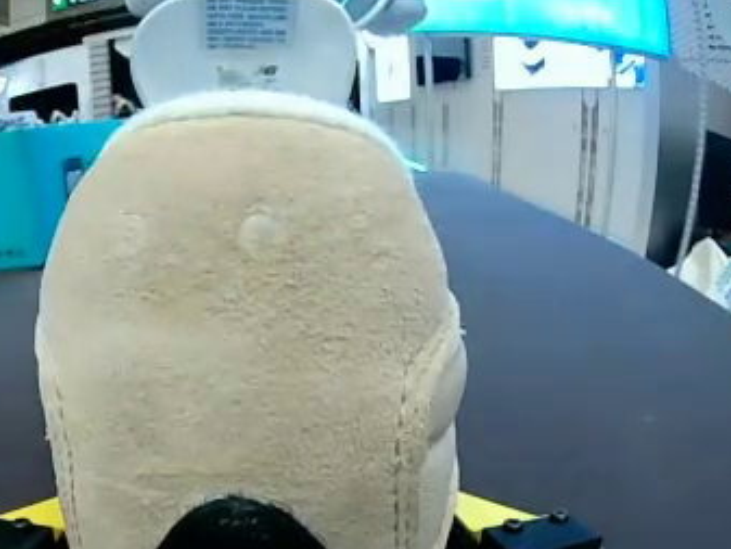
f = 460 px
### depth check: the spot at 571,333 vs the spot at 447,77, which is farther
spot at 447,77

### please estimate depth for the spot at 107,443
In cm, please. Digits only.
5.2

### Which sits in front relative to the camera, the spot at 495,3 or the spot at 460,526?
spot at 460,526

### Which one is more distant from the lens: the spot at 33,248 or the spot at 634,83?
spot at 634,83

